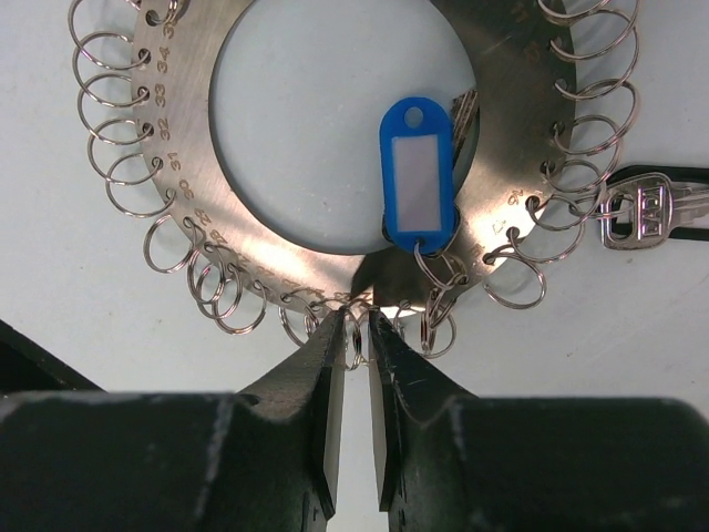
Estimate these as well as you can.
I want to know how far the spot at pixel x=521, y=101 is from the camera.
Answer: 12.8 cm.
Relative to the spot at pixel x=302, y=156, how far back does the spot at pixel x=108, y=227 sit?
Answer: 2.3 cm.
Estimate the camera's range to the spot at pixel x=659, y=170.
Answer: 13.1 cm.
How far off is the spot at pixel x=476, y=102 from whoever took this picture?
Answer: 13.1 cm.
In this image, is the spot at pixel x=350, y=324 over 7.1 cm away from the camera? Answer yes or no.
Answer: Yes.
